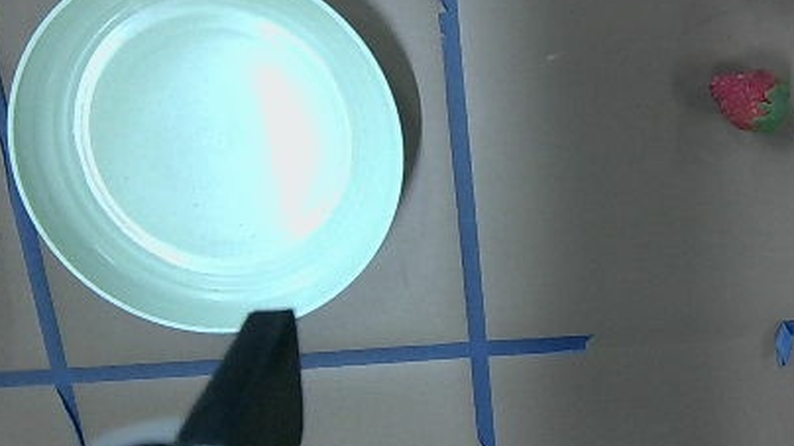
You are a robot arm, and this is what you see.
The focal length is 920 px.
<question>How far would my fingertips travel in a straight line to get to the strawberry at pixel x=751, y=99?
[A] 0.31 meters
[B] 0.67 meters
[C] 0.98 meters
[D] 0.45 meters</question>
<answer>A</answer>
<question>In 3D, how far are the fingertips from the plate at pixel x=205, y=142?
[A] 0.36 meters
[B] 0.56 meters</question>
<answer>A</answer>
